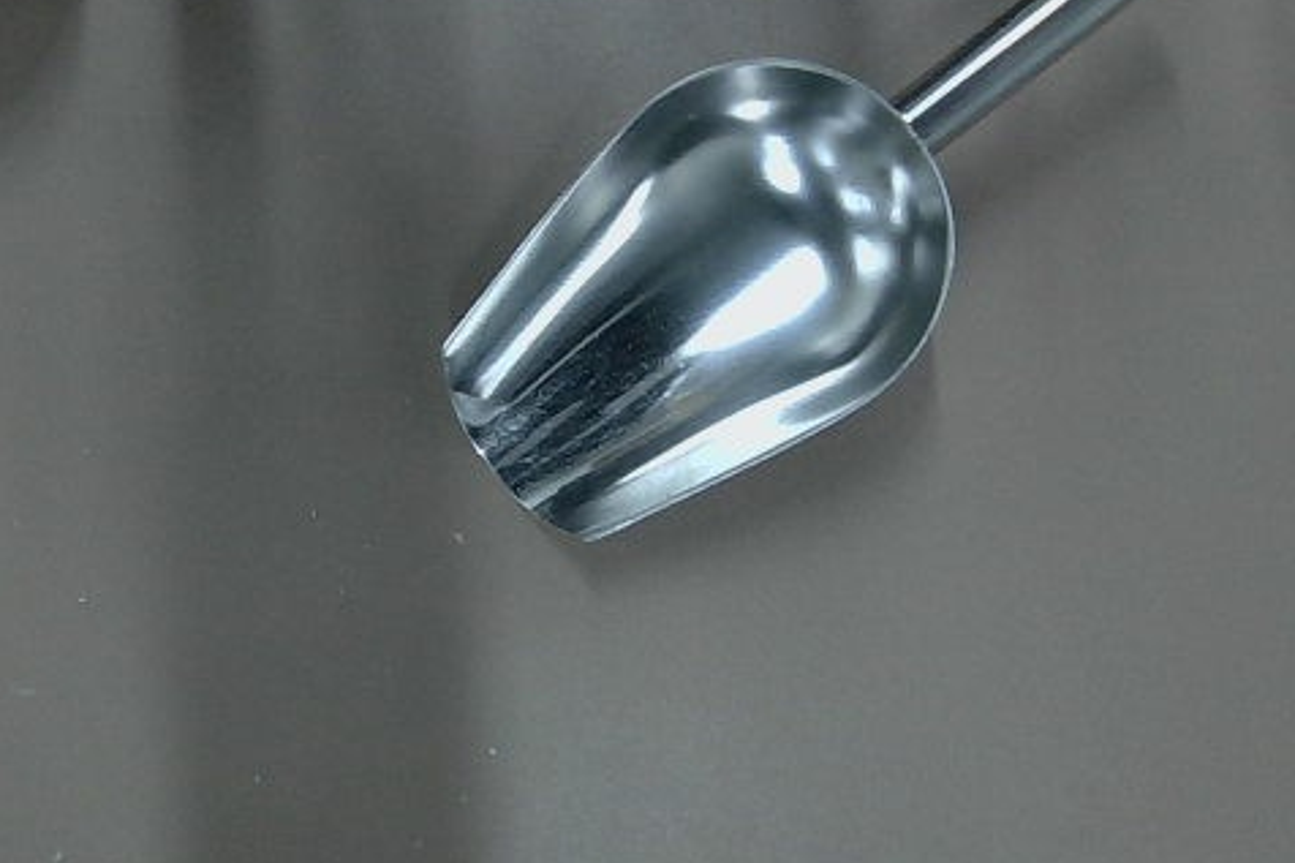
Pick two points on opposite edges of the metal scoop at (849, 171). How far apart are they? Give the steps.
Actual size ~ 7.7 cm
Endpoints: (740, 63), (952, 274)
Size in the image = sqrt((952 - 740)**2 + (274 - 63)**2) = 299 px
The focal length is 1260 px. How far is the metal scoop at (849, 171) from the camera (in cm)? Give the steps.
Depth = focal length * actual size / size in the image = 1260 * 7.7 / 299 = 32.4 cm
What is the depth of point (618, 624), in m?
0.363
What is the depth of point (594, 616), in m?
0.364
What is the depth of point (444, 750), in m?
0.365
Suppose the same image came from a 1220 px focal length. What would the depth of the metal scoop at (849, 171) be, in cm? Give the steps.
Depth = focal length * actual size / size in the image = 1220 * 7.7 / 299 = 31.4 cm
